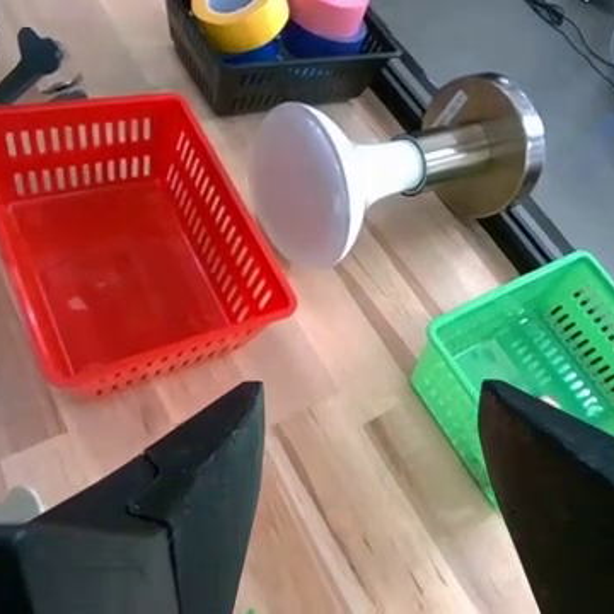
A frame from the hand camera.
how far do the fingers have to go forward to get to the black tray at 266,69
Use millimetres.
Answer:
306
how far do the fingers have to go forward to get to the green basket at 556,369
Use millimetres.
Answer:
240
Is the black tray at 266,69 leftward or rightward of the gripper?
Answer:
left
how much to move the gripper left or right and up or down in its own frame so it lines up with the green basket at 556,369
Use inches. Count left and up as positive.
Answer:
[-5.6, -4.5]
